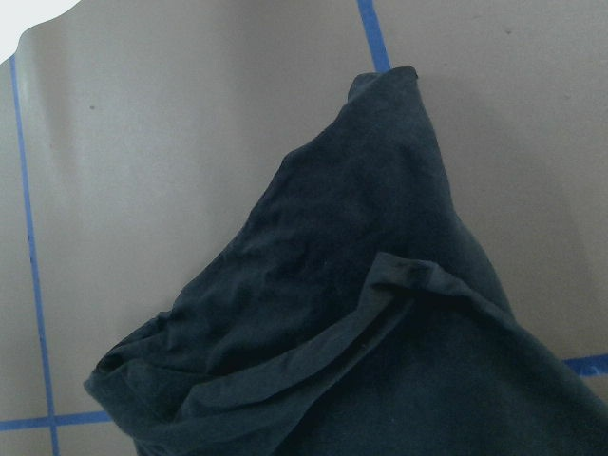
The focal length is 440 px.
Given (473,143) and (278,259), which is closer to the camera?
(473,143)

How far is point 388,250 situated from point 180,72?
0.791 ft

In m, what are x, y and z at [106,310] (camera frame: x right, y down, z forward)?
(-0.181, 0.076, 0.400)

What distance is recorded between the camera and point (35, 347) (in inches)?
17.64

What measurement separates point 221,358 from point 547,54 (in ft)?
0.882

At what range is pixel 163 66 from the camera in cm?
38.1

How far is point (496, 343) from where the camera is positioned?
0.221 m

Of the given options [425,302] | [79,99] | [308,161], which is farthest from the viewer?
[79,99]

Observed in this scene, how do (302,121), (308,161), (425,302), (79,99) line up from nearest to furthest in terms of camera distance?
(425,302), (308,161), (302,121), (79,99)

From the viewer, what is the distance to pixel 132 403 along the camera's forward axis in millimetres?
306

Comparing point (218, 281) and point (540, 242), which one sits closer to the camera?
point (540, 242)

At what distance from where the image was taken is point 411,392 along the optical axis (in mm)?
239

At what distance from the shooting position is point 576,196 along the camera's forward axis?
230mm

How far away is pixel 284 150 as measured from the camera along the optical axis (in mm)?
315

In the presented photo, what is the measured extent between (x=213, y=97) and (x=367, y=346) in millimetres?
229

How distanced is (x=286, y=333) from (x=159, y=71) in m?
0.256

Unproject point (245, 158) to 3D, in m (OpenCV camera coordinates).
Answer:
(-0.045, -0.052, 0.332)

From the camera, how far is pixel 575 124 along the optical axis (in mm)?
232

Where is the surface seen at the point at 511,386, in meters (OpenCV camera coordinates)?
(0.103, 0.079, 0.218)

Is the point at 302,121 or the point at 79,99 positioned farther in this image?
the point at 79,99

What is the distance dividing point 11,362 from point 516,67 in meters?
0.538

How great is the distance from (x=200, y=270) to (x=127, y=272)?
8.5 centimetres

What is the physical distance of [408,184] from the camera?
25.4 centimetres
